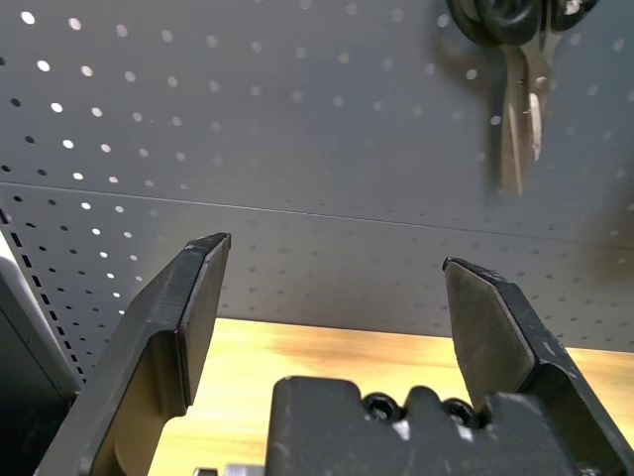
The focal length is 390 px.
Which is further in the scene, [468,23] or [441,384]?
[441,384]

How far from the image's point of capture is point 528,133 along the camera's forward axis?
0.217 metres

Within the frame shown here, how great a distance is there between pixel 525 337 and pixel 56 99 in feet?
0.860

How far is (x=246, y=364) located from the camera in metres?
0.321

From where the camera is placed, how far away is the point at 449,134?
0.233 metres

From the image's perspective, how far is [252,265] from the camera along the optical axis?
30.1 cm

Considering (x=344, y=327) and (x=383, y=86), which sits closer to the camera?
(x=383, y=86)

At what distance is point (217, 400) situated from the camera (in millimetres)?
301

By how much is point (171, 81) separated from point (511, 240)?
0.812ft

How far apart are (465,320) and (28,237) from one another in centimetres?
31.4

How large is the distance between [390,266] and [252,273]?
107mm

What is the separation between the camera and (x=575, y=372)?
7.7cm

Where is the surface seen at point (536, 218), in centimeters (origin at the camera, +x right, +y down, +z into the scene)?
(15.3, -1.5, 27.0)

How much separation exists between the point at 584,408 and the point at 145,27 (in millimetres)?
235

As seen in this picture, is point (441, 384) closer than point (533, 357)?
No

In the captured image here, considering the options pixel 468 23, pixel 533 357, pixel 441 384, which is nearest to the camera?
pixel 533 357

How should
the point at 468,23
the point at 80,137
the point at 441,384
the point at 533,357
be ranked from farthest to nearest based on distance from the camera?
the point at 441,384, the point at 80,137, the point at 468,23, the point at 533,357

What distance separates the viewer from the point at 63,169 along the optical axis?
0.832 feet

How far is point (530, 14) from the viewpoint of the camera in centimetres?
16.5

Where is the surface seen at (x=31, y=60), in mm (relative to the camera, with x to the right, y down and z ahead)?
(-155, -98, 213)

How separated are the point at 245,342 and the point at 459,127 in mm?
235

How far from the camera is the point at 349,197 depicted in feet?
0.858

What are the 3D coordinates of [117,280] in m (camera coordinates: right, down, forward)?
(-0.159, 0.032, 0.313)
